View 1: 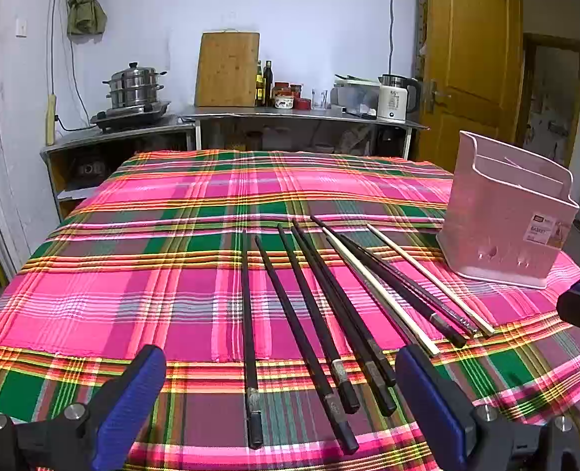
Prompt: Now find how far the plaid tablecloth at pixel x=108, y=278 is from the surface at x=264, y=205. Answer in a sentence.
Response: The surface at x=264, y=205 and the plaid tablecloth at pixel x=108, y=278 sit about 22 cm from each other.

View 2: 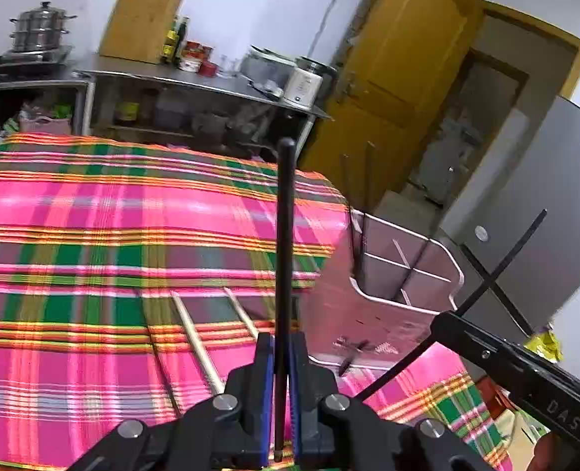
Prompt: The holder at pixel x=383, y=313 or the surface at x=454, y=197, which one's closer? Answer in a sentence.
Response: Measured from the camera, the closer of the surface at x=454, y=197 and the holder at pixel x=383, y=313 is the holder at pixel x=383, y=313.

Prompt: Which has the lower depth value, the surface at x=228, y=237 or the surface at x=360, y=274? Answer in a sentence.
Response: Between the surface at x=228, y=237 and the surface at x=360, y=274, the lens is nearest to the surface at x=360, y=274.

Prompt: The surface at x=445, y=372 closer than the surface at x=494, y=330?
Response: yes

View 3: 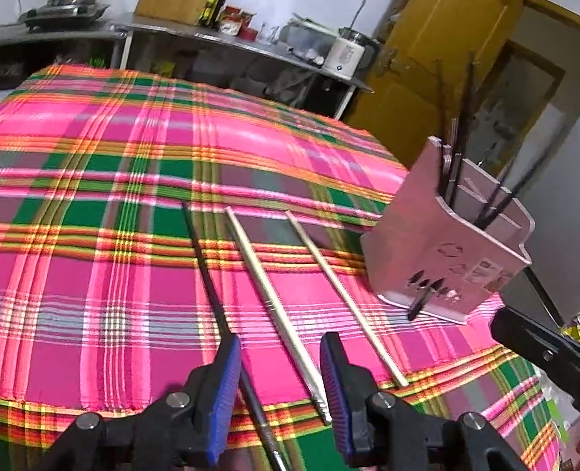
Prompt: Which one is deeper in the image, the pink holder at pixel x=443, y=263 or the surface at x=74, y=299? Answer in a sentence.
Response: Comparing how far the surface at x=74, y=299 and the pink holder at pixel x=443, y=263 are from the camera, the farther is the pink holder at pixel x=443, y=263.

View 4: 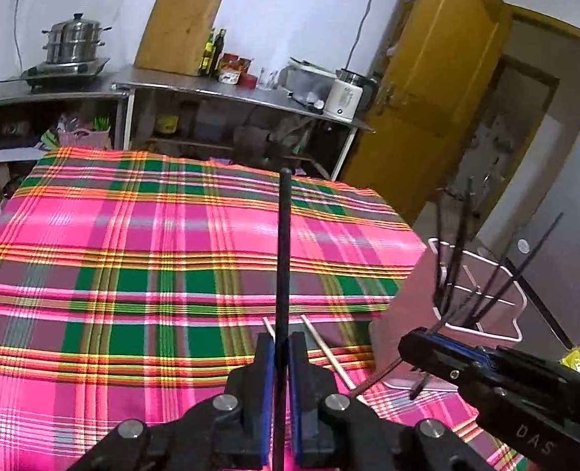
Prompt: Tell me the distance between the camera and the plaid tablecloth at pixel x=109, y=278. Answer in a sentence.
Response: The image puts the plaid tablecloth at pixel x=109, y=278 at a depth of 29 cm.

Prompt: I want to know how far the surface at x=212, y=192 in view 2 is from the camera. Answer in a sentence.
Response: Relative to the camera, the surface at x=212, y=192 in view 2 sits at a depth of 50 cm.

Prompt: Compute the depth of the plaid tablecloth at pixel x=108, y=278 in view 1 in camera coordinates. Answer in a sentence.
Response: The camera sees the plaid tablecloth at pixel x=108, y=278 in view 1 at a depth of 25 cm.

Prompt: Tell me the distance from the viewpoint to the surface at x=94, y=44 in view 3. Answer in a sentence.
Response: The surface at x=94, y=44 in view 3 sits 82 cm from the camera.

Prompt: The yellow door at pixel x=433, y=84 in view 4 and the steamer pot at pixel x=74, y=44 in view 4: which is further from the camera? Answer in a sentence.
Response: Ranking the yellow door at pixel x=433, y=84 in view 4 and the steamer pot at pixel x=74, y=44 in view 4 by depth, the farther comes out as the yellow door.

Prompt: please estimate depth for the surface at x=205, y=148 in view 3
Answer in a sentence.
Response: The camera sees the surface at x=205, y=148 in view 3 at a depth of 34 cm.

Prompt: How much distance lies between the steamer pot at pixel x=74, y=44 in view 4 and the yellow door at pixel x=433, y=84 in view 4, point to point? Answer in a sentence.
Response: Between the steamer pot at pixel x=74, y=44 in view 4 and the yellow door at pixel x=433, y=84 in view 4, the distance is 177 cm.

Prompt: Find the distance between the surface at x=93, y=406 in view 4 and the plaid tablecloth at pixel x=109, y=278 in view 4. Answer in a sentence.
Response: As the crow flies, the surface at x=93, y=406 in view 4 to the plaid tablecloth at pixel x=109, y=278 in view 4 is 15 cm.

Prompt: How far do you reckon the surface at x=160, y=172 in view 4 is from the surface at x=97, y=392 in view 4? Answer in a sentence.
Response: Measured point to point, the surface at x=160, y=172 in view 4 and the surface at x=97, y=392 in view 4 are 40 cm apart.

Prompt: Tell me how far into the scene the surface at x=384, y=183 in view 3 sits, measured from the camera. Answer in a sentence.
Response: The camera sees the surface at x=384, y=183 in view 3 at a depth of 50 cm.

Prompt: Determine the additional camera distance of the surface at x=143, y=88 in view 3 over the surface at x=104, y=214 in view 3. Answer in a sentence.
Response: From the camera, the surface at x=143, y=88 in view 3 is more distant than the surface at x=104, y=214 in view 3 by 21 cm.

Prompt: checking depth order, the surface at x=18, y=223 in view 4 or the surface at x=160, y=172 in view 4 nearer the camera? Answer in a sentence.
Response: Of the surface at x=18, y=223 in view 4 and the surface at x=160, y=172 in view 4, the lower depth value goes to the surface at x=18, y=223 in view 4.

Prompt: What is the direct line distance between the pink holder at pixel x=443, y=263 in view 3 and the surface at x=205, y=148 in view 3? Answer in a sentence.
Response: The pink holder at pixel x=443, y=263 in view 3 and the surface at x=205, y=148 in view 3 are 28 cm apart.

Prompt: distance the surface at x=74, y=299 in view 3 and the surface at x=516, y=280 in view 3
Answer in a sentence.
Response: Going straight from the surface at x=74, y=299 in view 3 to the surface at x=516, y=280 in view 3 covers 127 cm.

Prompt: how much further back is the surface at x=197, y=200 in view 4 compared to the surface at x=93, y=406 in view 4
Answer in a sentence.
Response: From the viewpoint, the surface at x=197, y=200 in view 4 is farther than the surface at x=93, y=406 in view 4 by approximately 28 cm.

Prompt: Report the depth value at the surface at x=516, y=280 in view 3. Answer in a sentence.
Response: The distance between the lens and the surface at x=516, y=280 in view 3 is 93 cm.

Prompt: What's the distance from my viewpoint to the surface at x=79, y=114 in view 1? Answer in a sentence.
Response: The camera sees the surface at x=79, y=114 in view 1 at a depth of 130 cm.

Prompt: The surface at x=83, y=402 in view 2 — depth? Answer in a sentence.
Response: The distance from the camera to the surface at x=83, y=402 in view 2 comes out to 18 cm.

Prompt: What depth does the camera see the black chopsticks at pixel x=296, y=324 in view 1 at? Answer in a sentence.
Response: The distance from the camera to the black chopsticks at pixel x=296, y=324 in view 1 is 22 cm.

